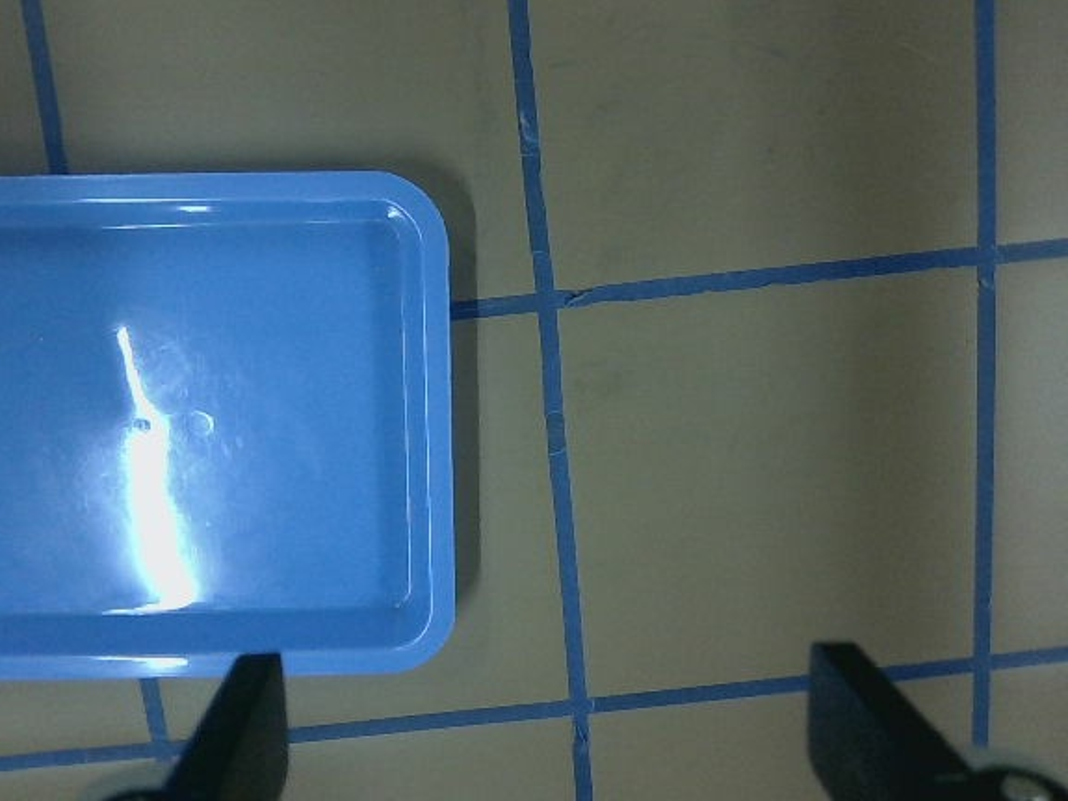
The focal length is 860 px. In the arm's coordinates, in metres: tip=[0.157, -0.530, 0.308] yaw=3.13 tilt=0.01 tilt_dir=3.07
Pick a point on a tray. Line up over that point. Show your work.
Tray: at (166, 387)
Going straight down, the gripper lands at: (493, 397)
Gap right in the picture ≈ -0.177 m
Gap up in the picture ≈ 0.011 m
Picture right, in the arm's axes = (cos(yaw), sin(yaw)) = (cos(3.13), sin(3.13)) = (-1.000, 0.012)
Picture up, in the arm's axes = (-sin(yaw), cos(yaw)) = (-0.012, -1.000)
Move = gap right × picture right + gap up × picture up = -0.177 × (-1.000, 0.012) + 0.011 × (-0.012, -1.000) = (0.177, -0.013) m
Target = tip + move = (0.157, -0.530) + (0.177, -0.013) = (0.334, -0.543) m
Length of the move = √(0.177² + (-0.013)²) = 0.177 m
Already lined up (within 0.02 m)? 0.177 ≥ 0.02, so no
